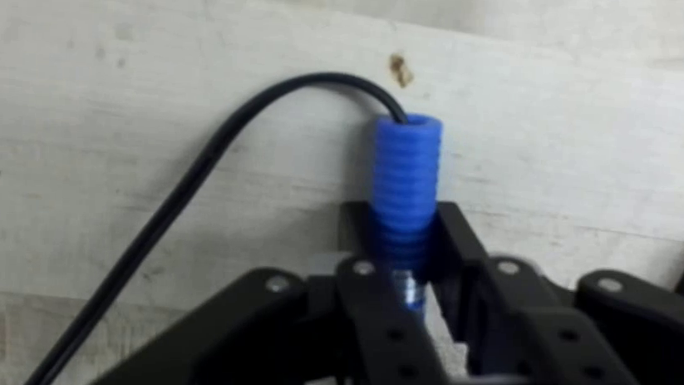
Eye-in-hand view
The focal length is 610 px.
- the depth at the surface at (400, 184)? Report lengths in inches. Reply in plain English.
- The z-distance from the camera to the surface at (400, 184) is 6.2 in.
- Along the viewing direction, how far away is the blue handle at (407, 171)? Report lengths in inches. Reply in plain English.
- The blue handle at (407, 171) appears at a camera distance of 6.1 in.
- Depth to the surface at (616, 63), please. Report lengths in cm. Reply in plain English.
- The surface at (616, 63) is at a depth of 16.9 cm.
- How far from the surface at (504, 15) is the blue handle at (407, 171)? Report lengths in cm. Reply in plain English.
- The blue handle at (407, 171) and the surface at (504, 15) sit about 4.7 cm from each other.
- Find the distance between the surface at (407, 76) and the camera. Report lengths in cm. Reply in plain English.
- From where the picture was taken, the surface at (407, 76) is about 16.1 cm away.
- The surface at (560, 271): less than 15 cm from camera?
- No.
